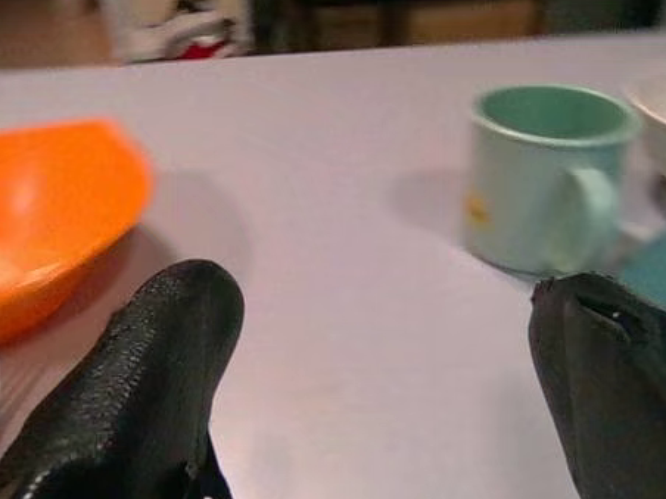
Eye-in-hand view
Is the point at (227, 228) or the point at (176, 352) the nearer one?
the point at (176, 352)
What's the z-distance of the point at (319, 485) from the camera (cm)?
approximately 23.2 centimeters
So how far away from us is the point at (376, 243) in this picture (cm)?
approximately 35.8 centimeters
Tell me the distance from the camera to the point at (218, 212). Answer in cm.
approximately 39.1 centimeters
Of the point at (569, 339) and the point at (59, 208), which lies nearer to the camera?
the point at (569, 339)
